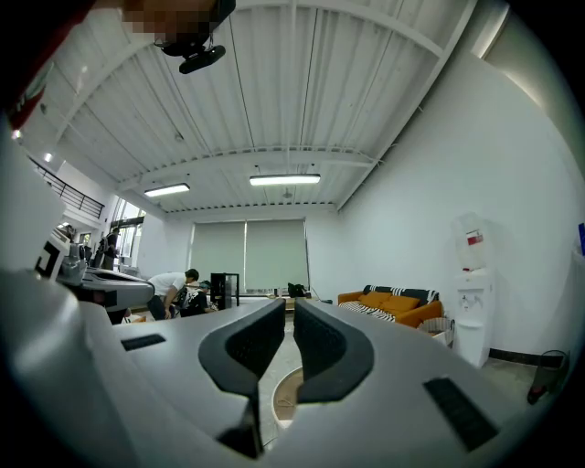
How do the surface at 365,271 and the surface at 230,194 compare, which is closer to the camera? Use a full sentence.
Out of the surface at 365,271 and the surface at 230,194, closest to the camera is the surface at 365,271.

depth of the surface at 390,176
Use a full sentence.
The distance between the lens and the surface at 390,176 is 1.74m.

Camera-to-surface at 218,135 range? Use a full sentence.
Looking through the camera, the surface at 218,135 is about 1.54m away.

